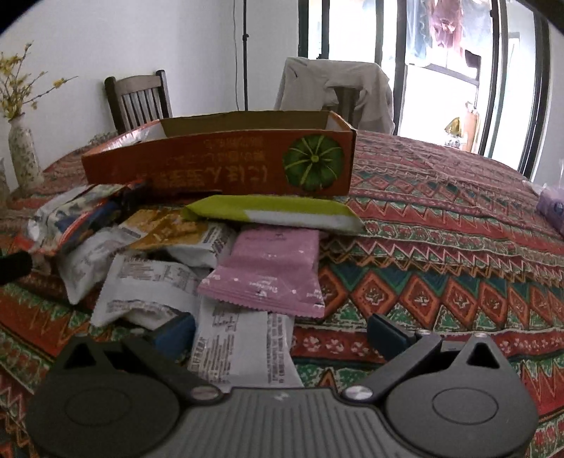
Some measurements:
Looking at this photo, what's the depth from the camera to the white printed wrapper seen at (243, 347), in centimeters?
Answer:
Around 13.0 cm.
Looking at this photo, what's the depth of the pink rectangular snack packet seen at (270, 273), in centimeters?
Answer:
Around 16.5 cm.
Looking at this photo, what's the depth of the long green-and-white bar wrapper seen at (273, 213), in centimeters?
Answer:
Around 19.4 cm.
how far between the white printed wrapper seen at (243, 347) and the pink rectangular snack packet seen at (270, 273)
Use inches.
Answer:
They're about 2.0 in apart.
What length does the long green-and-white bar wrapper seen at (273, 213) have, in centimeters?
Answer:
Around 13.1 cm, longest side.
